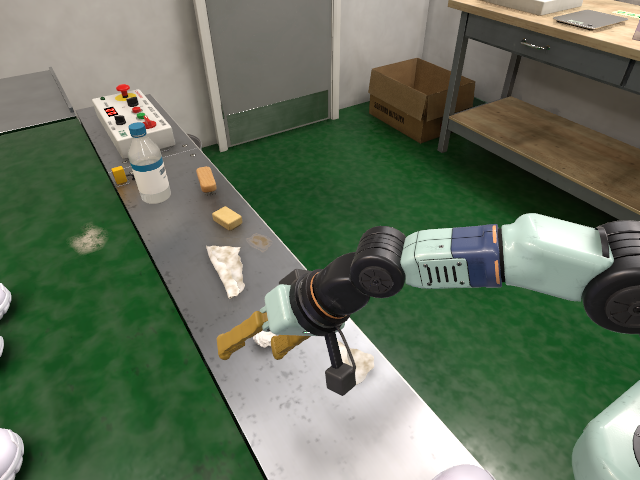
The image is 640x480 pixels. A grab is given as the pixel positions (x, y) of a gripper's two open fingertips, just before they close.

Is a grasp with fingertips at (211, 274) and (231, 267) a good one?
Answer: Yes

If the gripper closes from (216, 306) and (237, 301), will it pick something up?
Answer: No

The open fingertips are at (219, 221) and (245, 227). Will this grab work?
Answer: No

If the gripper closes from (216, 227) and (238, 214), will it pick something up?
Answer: Yes

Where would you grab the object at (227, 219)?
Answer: [[222, 233], [240, 212]]

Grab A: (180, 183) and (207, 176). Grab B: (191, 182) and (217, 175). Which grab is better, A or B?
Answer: B

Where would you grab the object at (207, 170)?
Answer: [[196, 186], [218, 182]]

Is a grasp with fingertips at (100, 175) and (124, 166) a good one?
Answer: No

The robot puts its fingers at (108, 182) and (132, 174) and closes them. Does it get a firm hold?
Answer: Yes

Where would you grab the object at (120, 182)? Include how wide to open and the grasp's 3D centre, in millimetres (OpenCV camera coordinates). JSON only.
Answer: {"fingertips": [[110, 181], [130, 176]], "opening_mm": 49, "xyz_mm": [-504, -155, 1150]}

